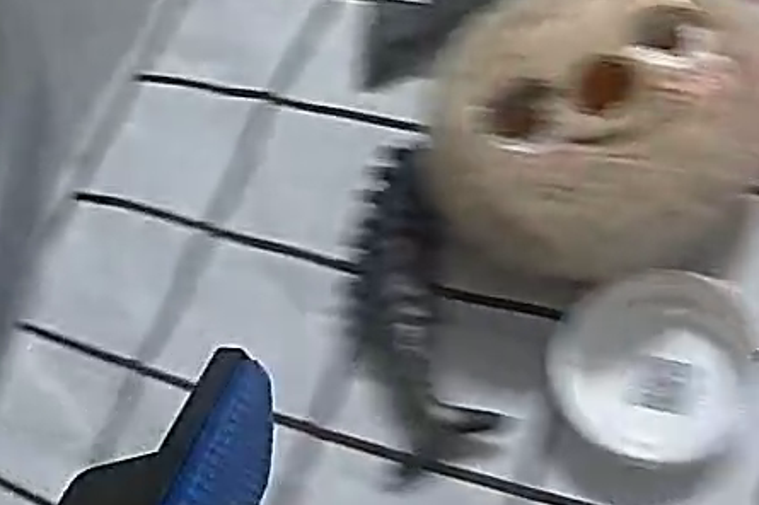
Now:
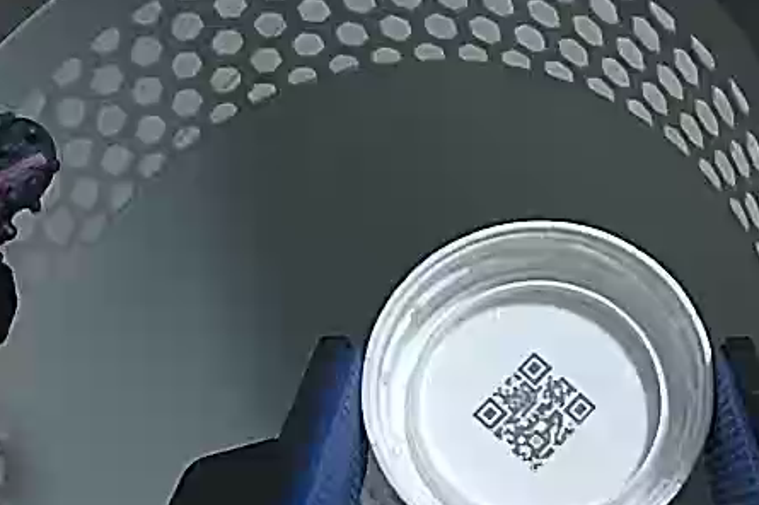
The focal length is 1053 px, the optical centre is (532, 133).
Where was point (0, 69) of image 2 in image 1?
out of view
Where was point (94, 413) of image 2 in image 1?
out of view
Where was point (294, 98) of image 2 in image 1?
out of view
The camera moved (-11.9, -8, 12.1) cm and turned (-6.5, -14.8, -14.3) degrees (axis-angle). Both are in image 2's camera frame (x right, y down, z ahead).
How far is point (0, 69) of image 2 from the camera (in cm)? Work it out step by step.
Match in image 1: out of view, so can't triangulate
Depth ≈ 26.6 cm
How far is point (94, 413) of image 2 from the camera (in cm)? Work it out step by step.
Match in image 1: out of view, so can't triangulate
Depth ≈ 31.5 cm
